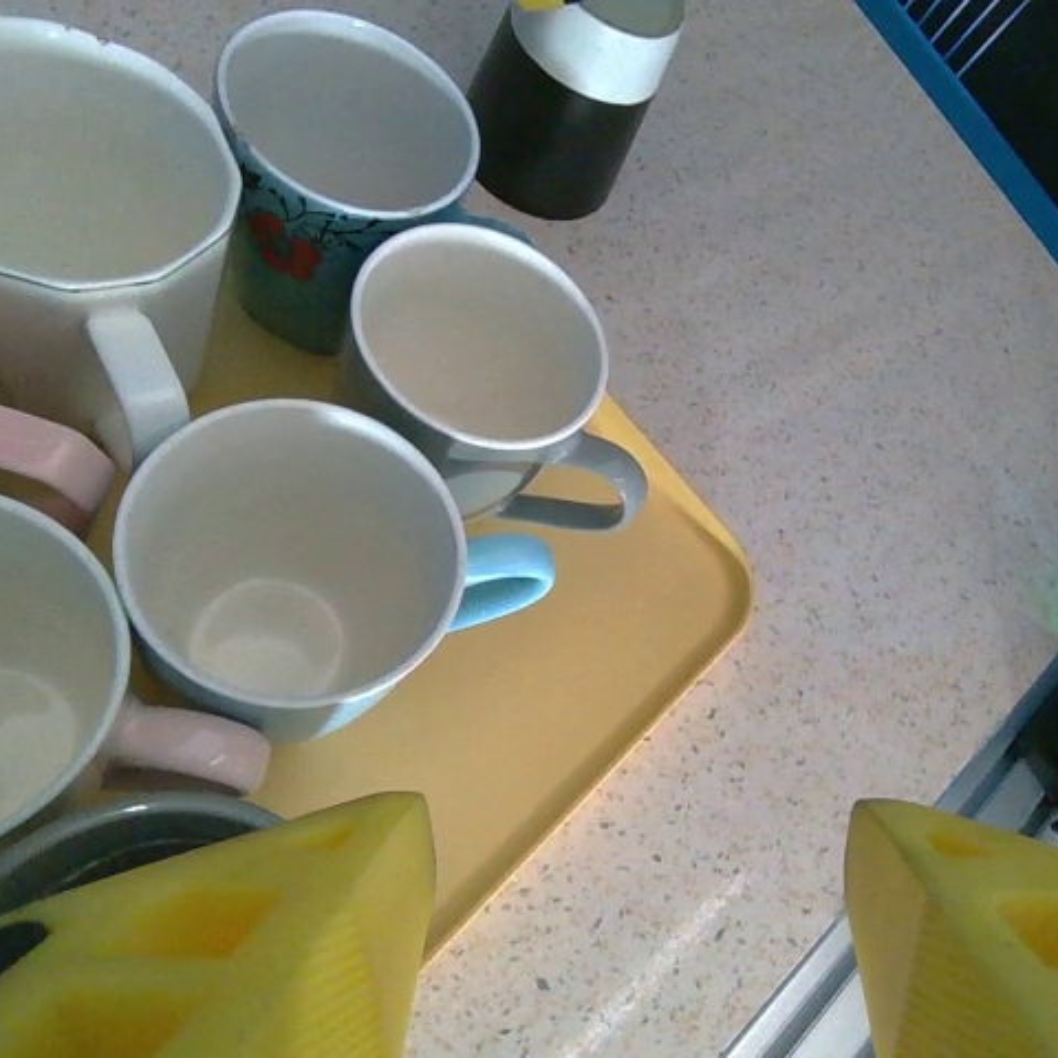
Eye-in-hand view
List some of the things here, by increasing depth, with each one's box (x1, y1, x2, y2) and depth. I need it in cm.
white mug with blue handle: [112, 399, 555, 743]; 28.8 cm
gray mug: [339, 223, 648, 531]; 29.7 cm
white mug with blue handle: [216, 11, 518, 355]; 30.8 cm
yellow tray: [192, 298, 752, 950]; 32.0 cm
black and white cup: [467, 0, 683, 220]; 38.4 cm

